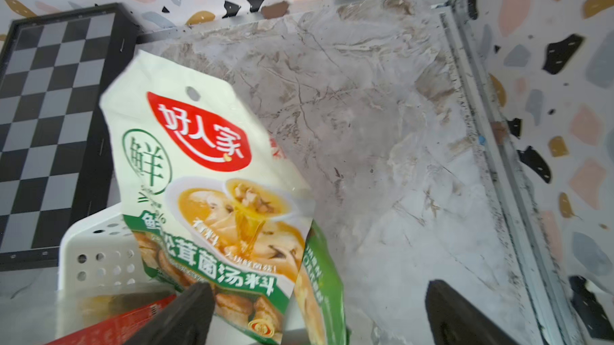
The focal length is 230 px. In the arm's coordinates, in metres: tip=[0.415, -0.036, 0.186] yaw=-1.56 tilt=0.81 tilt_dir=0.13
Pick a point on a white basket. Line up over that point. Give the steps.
White basket: at (100, 259)
Going straight down, the gripper lands at: (331, 277)
Error right in the image ≈ -0.241 m
Error up in the image ≈ 0.005 m
Image right, in the arm's axes = (cos(yaw), sin(yaw)) = (cos(-1.56), sin(-1.56)) = (0.011, -1.000)
Image up, in the arm's axes = (-sin(yaw), cos(yaw)) = (1.000, 0.011)
Move = error right * image right + error up * image up = -0.241 * (0.011, -1.000) + 0.005 * (1.000, 0.011) = (0.002, 0.241) m
New position = tip + move = (0.415, -0.036) + (0.002, 0.241) = (0.417, 0.205) m
Length of the move = sqrt(0.002^2 + 0.241^2) = 0.241 m
Lined up to begin with (within 0.02 m)? 0.241 >= 0.02, so no
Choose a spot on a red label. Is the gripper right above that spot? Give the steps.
Red label: at (206, 136)
Going straight down, the gripper lands at: (331, 277)
Error right in the image ≈ -0.077 m
Error up in the image ≈ 0.080 m
Image right, in the arm's axes = (cos(yaw), sin(yaw)) = (cos(-1.56), sin(-1.56)) = (0.011, -1.000)
Image up, in the arm's axes = (-sin(yaw), cos(yaw)) = (1.000, 0.011)
Move = error right * image right + error up * image up = -0.077 * (0.011, -1.000) + 0.080 * (1.000, 0.011) = (0.079, 0.078) m
New position = tip + move = (0.415, -0.036) + (0.079, 0.078) = (0.494, 0.042) m
Length of the move = sqrt(0.079^2 + 0.078^2) = 0.111 m
Lined up (within 0.02 m)? 0.111 >= 0.02, so no
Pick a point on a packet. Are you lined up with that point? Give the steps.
Packet: at (217, 200)
Going straight down, the gripper lands at: (331, 277)
Error right in the image ≈ -0.082 m
Error up in the image ≈ 0.047 m
Image right, in the arm's axes = (cos(yaw), sin(yaw)) = (cos(-1.56), sin(-1.56)) = (0.011, -1.000)
Image up, in the arm's axes = (-sin(yaw), cos(yaw)) = (1.000, 0.011)
Move = error right * image right + error up * image up = -0.082 * (0.011, -1.000) + 0.047 * (1.000, 0.011) = (0.046, 0.083) m
New position = tip + move = (0.415, -0.036) + (0.046, 0.083) = (0.461, 0.047) m
Length of the move = sqrt(0.046^2 + 0.083^2) = 0.095 m
Lined up (within 0.02 m)? 0.095 >= 0.02, so no
